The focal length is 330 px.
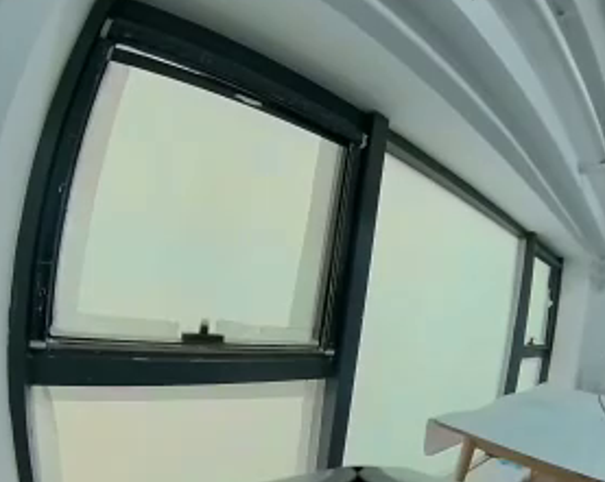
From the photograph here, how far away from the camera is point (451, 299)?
1541mm

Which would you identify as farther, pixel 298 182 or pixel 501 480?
pixel 501 480

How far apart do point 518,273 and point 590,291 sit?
54.23 inches

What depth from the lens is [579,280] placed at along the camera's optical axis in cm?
239.3

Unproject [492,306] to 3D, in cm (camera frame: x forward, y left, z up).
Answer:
(181.2, -118.0, -37.9)

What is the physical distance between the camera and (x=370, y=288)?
1216 mm

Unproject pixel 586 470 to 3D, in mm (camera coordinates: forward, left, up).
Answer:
(529, -733, -575)

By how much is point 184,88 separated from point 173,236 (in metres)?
0.401

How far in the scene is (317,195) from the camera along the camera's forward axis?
1.116 metres

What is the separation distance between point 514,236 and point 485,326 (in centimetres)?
70.6

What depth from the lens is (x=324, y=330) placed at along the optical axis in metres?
1.047

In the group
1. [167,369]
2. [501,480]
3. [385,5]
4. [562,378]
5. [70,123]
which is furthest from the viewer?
[562,378]

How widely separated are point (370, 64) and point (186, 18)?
1.685 ft

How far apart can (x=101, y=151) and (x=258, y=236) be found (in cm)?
47.7

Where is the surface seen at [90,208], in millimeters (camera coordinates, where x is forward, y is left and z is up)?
(766, 513, 93)

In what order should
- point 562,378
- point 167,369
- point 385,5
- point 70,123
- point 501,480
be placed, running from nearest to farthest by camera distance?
1. point 70,123
2. point 167,369
3. point 385,5
4. point 501,480
5. point 562,378

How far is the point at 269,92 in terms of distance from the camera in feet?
3.137

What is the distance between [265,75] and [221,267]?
572 mm

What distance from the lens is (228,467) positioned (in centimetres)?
86.1

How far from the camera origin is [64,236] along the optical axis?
0.715 meters

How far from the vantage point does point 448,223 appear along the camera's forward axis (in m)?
1.548

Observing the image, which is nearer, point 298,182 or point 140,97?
point 140,97

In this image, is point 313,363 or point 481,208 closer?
point 313,363
